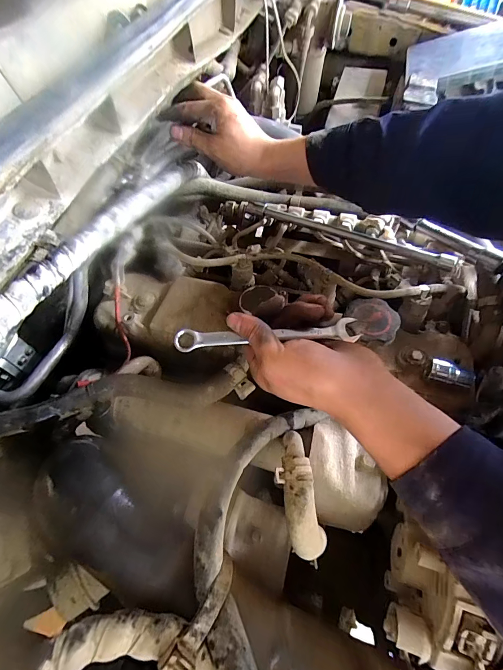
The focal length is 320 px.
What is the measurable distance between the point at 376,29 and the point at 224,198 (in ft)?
1.75

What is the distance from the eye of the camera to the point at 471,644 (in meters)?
0.21

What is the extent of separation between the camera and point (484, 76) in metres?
0.55

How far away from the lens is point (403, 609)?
0.815ft

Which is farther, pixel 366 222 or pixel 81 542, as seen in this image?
pixel 366 222

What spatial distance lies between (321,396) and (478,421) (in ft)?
0.59

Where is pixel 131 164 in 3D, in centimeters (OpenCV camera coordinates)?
(-12.8, -18.1, 34.5)

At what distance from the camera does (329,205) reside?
498mm

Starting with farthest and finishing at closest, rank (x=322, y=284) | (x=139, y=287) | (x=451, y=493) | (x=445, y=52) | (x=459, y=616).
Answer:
(x=445, y=52)
(x=139, y=287)
(x=322, y=284)
(x=459, y=616)
(x=451, y=493)

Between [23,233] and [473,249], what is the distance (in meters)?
0.43

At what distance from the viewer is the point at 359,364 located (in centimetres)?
23.0

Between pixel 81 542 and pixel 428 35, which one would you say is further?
pixel 428 35

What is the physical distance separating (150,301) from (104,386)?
0.13 meters

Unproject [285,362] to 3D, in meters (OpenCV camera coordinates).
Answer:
(0.024, 0.020, 0.231)

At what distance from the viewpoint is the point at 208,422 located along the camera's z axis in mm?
335

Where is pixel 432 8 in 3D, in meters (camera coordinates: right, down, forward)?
(0.365, -0.661, 0.655)

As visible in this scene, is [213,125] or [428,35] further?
[428,35]

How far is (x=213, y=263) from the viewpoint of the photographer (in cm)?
40.1

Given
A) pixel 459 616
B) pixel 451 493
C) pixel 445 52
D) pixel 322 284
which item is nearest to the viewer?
pixel 451 493

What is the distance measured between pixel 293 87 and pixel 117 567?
0.77 metres

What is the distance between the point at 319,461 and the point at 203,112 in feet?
1.34

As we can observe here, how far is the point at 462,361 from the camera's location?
1.054 ft

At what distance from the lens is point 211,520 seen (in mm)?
243
